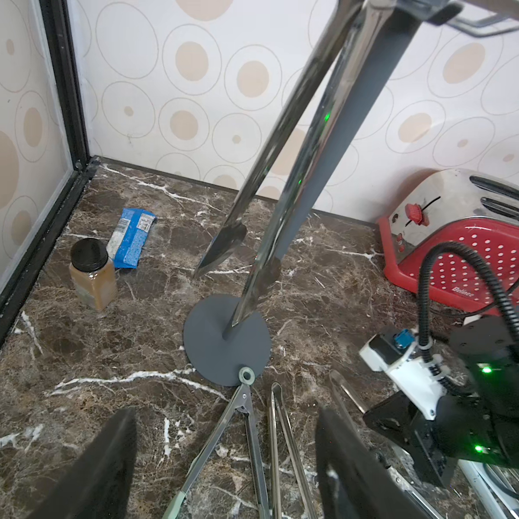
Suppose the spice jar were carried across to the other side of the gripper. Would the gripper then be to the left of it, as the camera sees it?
yes
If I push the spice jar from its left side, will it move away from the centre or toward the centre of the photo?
toward the centre
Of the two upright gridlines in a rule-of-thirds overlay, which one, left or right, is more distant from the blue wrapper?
right
